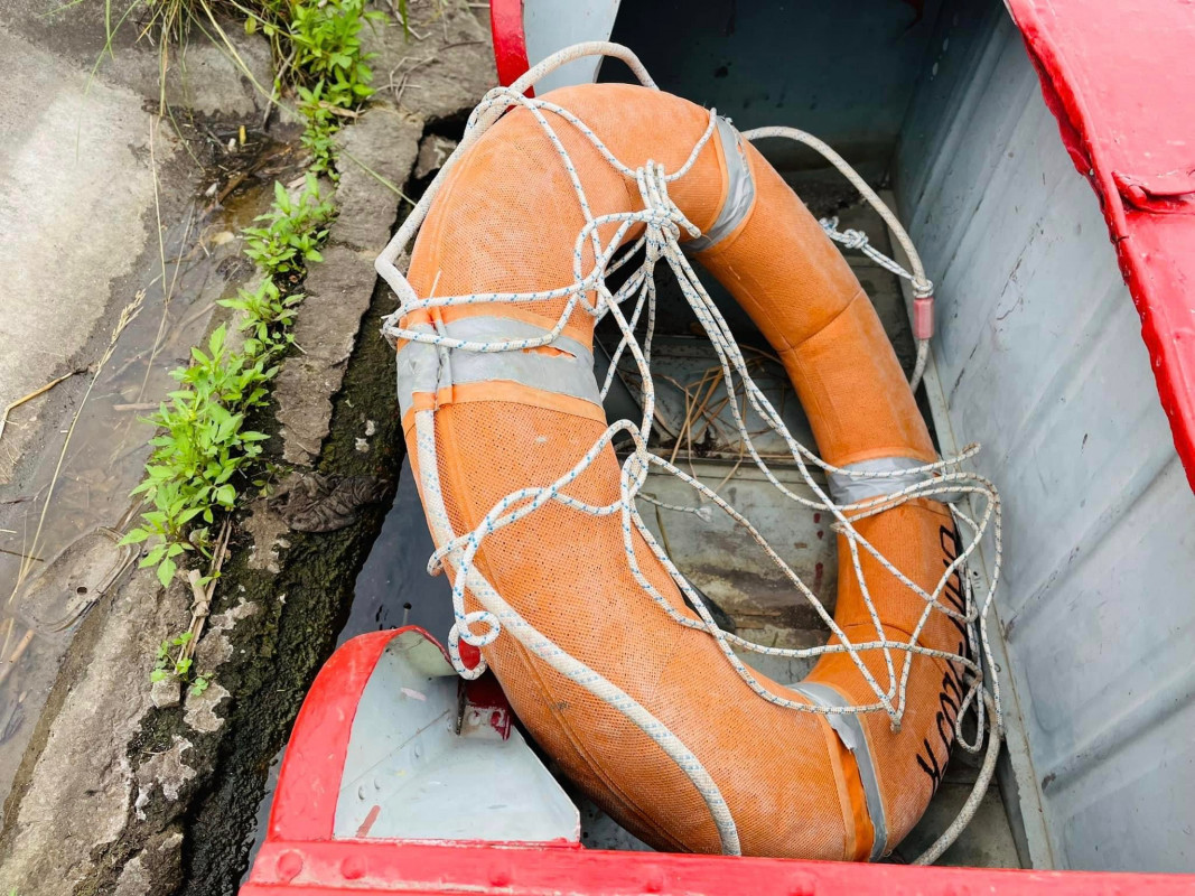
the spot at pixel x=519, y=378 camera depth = 0.781 m.
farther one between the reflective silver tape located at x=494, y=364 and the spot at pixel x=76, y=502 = The spot at pixel x=76, y=502.
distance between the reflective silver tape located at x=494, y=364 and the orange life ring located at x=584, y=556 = 0.169 m.
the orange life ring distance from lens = 0.768 m.
